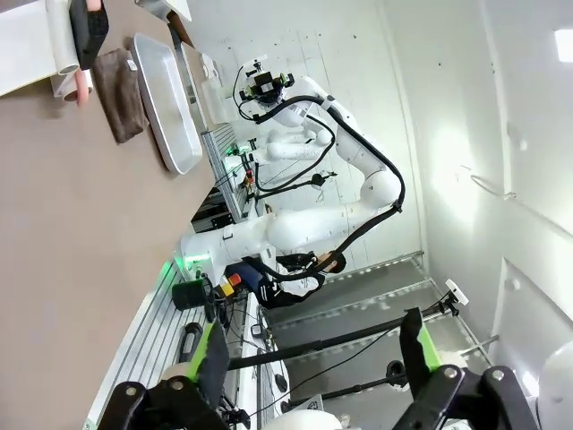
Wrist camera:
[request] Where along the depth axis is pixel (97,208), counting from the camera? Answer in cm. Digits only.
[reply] 40.4
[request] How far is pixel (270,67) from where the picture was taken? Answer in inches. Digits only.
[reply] 131.6
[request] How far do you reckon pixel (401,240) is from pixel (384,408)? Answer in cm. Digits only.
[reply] 228.3
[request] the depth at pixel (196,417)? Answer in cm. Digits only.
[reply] 7.4
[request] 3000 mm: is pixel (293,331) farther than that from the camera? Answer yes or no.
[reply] Yes
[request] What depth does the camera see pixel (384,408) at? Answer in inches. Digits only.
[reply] 84.7
